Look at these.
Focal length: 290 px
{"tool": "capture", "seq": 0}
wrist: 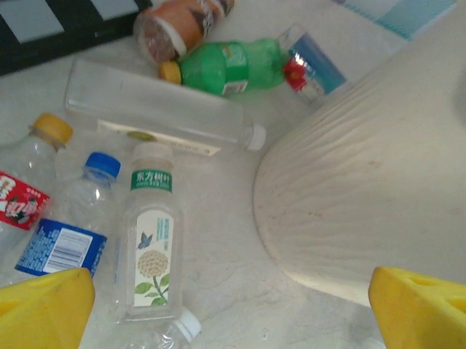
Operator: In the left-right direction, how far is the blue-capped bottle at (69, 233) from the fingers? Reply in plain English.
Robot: 125 millimetres left, approximately.
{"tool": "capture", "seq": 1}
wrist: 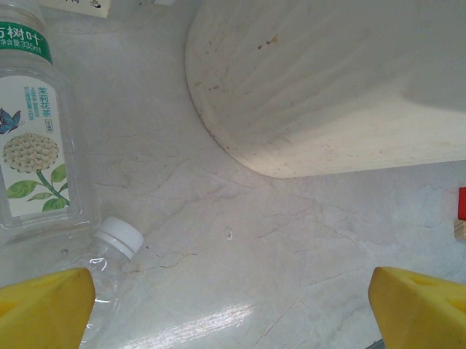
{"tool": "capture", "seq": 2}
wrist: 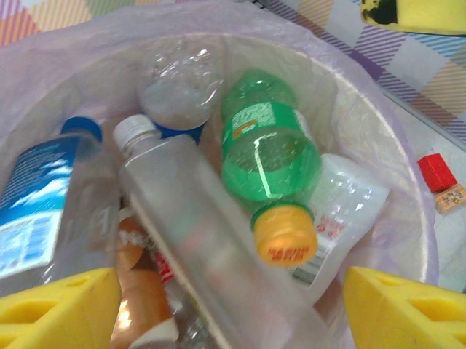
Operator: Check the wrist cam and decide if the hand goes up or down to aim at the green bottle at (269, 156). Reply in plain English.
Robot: That's a move up.
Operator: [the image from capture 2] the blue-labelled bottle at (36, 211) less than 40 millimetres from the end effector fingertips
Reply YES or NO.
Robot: NO.
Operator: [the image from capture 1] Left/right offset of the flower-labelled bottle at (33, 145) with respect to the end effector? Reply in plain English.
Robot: My estimate is 104 millimetres left.
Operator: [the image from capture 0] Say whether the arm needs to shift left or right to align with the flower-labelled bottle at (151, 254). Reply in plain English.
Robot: For the flower-labelled bottle at (151, 254), it's left.
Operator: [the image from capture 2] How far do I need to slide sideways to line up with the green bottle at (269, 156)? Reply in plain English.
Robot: Best guess: 22 millimetres right.
